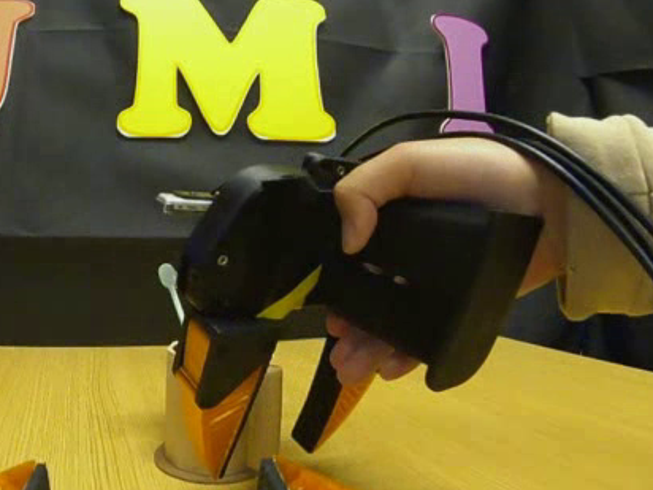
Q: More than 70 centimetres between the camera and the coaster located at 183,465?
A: no
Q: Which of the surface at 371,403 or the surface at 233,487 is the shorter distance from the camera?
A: Looks like the surface at 233,487.
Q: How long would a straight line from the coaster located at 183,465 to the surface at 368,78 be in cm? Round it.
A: Somewhere around 73 centimetres.
